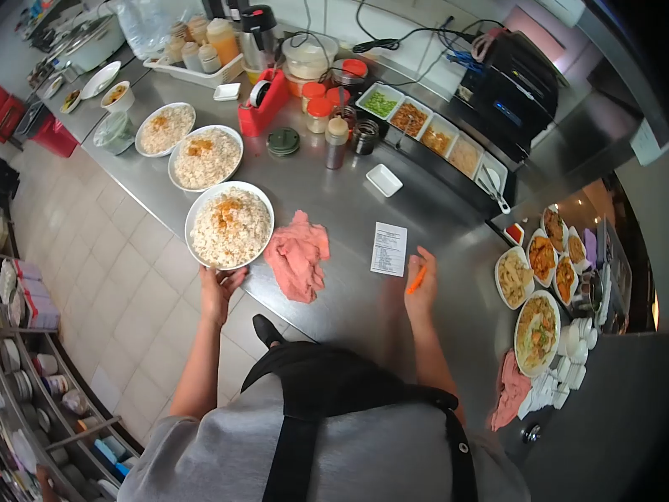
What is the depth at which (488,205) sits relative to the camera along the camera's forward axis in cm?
65.3

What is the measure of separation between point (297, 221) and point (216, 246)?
7.36 inches

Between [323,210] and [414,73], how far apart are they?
47.4 centimetres

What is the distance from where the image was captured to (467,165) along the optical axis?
1.982 feet

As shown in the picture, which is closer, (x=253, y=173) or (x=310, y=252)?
(x=310, y=252)

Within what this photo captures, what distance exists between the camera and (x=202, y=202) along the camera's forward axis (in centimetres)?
52.9

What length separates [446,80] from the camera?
1.746 feet

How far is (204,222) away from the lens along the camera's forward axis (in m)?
0.49

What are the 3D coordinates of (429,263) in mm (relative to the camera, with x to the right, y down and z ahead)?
(193, 24, 495)

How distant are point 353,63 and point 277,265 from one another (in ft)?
1.84

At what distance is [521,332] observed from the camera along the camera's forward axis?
1.795 ft

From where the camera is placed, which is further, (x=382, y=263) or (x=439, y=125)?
(x=439, y=125)

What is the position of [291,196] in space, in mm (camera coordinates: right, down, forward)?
(-104, -135, 623)

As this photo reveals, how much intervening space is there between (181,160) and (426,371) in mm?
708

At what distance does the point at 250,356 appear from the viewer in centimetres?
120.1

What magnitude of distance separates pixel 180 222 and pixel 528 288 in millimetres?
1005

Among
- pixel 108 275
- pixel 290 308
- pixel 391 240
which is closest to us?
pixel 290 308

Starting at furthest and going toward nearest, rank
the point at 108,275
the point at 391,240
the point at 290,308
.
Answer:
the point at 108,275, the point at 391,240, the point at 290,308

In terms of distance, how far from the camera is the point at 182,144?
545 mm

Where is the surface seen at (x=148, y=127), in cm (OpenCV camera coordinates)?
(-51.5, -36.7, 53.2)

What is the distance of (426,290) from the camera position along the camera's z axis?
464 millimetres

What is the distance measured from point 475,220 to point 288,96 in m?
0.65

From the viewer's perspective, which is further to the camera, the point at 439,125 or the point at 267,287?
the point at 439,125
